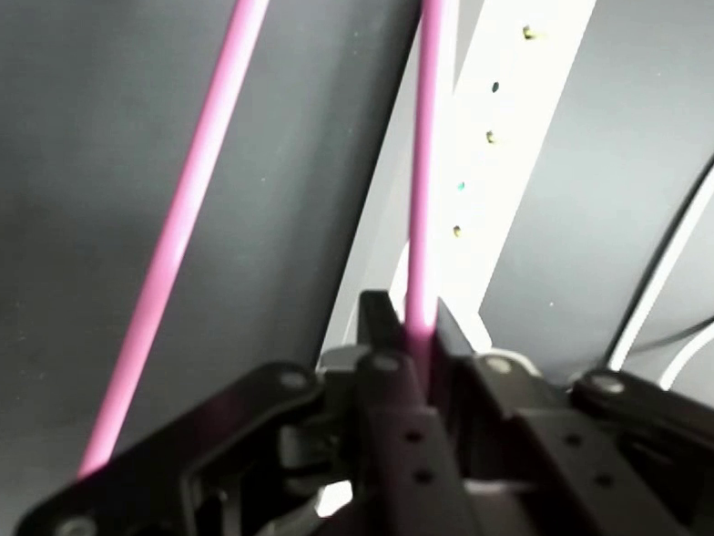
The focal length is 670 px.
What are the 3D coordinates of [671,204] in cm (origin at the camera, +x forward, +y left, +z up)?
(39.8, -17.6, 3.6)

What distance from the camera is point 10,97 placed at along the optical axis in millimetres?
214

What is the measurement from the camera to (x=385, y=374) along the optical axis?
0.126 meters

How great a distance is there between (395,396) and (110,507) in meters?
0.052

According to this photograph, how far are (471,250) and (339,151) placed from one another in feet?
0.238

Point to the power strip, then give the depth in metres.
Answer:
[523,106], 0.281 metres

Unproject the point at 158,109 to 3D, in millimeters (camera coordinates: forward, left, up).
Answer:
(240, 74, 58)

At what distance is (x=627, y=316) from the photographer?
425 mm

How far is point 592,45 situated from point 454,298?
0.446ft

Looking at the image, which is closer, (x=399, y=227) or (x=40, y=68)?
(x=40, y=68)

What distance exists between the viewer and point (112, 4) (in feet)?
0.716

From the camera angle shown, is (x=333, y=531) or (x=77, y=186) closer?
(x=333, y=531)

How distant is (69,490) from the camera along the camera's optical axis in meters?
0.088

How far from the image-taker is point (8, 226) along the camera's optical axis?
9.10 inches

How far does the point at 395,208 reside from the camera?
0.934 ft

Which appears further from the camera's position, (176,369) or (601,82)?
(601,82)

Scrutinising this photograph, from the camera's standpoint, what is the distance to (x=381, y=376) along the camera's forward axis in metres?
0.126

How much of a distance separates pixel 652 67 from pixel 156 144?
24.8cm
